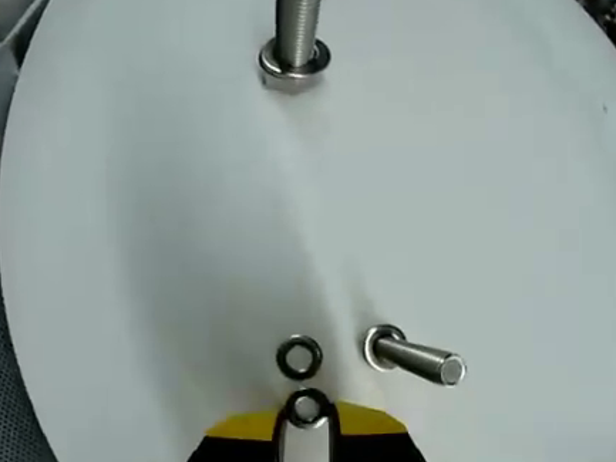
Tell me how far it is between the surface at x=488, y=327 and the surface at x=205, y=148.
16.7 cm
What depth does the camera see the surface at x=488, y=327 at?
12.8 cm
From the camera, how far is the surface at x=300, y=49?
12.6 cm
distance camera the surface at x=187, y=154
13.6 cm
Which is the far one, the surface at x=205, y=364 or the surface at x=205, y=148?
the surface at x=205, y=148
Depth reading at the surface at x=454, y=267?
13.4 cm
